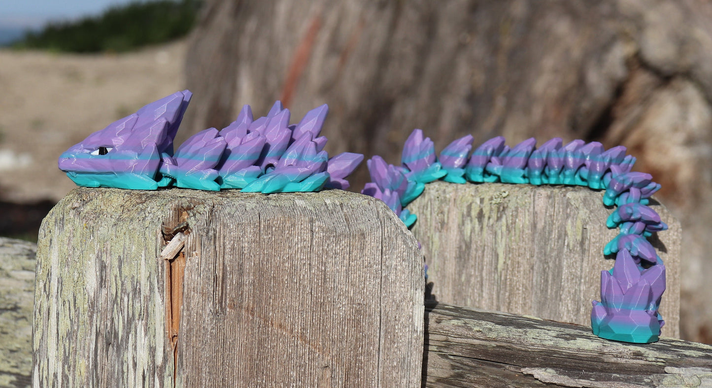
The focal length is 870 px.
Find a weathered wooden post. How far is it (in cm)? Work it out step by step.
Pixel: (227, 290)
Opposite edges: (36, 288), (421, 293)
Size in pixels = sqrt((421 - 36)^2 + (293 - 288)^2) = 385 px
Actual size ≈ 18.5 cm
Distance = focal length * actual size / size in pixels = 870 * 18.5 / 385 = 41.8 cm
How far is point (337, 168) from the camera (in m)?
0.50
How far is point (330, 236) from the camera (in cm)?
42.1
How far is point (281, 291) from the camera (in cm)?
41.4
